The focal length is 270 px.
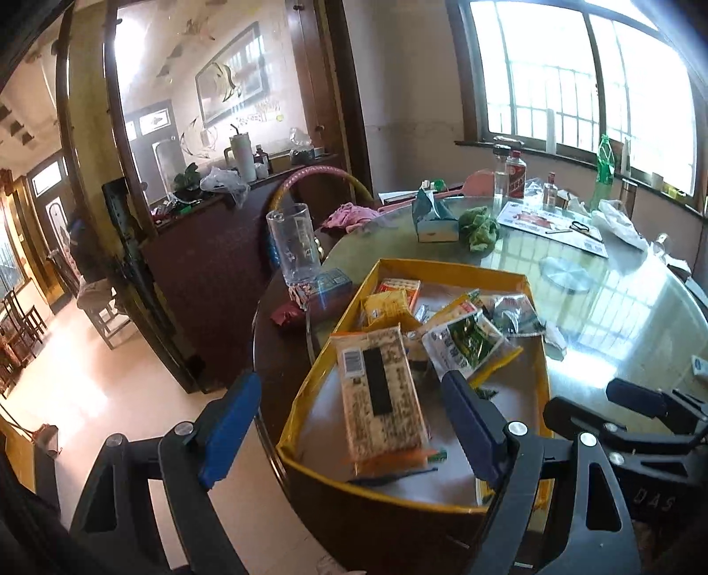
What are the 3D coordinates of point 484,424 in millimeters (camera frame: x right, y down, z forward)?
(43, 40, 74)

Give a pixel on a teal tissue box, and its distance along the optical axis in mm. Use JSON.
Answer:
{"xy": [434, 217], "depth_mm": 496}

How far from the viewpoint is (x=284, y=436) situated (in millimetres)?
202

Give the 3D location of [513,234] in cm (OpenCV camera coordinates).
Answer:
(37.4, -14.8, 53.4)

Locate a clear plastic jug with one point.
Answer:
[294, 243]

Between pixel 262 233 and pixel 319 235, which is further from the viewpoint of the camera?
pixel 262 233

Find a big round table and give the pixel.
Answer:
(620, 310)

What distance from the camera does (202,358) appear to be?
3.760 ft

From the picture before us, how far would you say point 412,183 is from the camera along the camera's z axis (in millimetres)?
1858

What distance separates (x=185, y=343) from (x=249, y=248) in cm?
55.4

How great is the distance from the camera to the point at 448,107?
1364 millimetres

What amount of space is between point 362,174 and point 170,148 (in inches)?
51.25

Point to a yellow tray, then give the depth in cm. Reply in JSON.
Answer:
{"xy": [438, 268], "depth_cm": 38.3}

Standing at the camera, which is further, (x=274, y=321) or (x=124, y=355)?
(x=124, y=355)

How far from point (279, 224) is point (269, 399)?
29.4cm

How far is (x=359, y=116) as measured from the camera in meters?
1.58

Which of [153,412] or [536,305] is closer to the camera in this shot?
[536,305]

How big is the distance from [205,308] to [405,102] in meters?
1.79

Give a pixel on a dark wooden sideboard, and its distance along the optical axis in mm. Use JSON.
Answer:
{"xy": [213, 248], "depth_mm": 1091}

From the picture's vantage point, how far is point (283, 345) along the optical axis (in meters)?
0.39

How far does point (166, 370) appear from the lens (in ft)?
4.51

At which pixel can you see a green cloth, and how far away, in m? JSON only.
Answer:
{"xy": [480, 226], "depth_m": 0.490}

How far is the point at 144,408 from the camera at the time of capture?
3.772 feet
